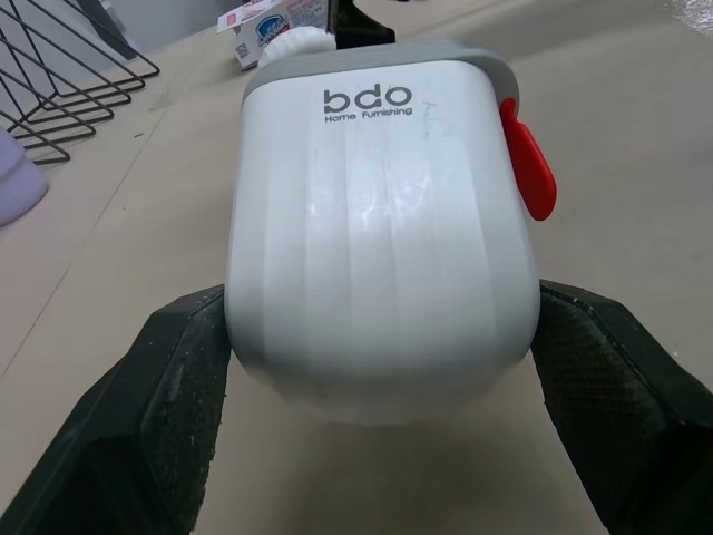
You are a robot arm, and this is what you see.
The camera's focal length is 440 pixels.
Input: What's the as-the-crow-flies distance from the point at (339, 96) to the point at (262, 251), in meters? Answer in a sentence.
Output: The real-world distance between the point at (339, 96) and the point at (262, 251) is approximately 0.040 m.
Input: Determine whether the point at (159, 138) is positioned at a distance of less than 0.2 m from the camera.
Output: No.
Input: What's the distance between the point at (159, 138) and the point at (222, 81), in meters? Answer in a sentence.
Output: Between the point at (159, 138) and the point at (222, 81), the distance is 0.084 m.
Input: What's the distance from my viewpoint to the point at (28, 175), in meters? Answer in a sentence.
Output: The point at (28, 175) is at a depth of 0.337 m.
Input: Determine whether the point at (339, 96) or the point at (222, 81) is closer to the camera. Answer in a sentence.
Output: Out of the point at (339, 96) and the point at (222, 81), closest to the camera is the point at (339, 96).
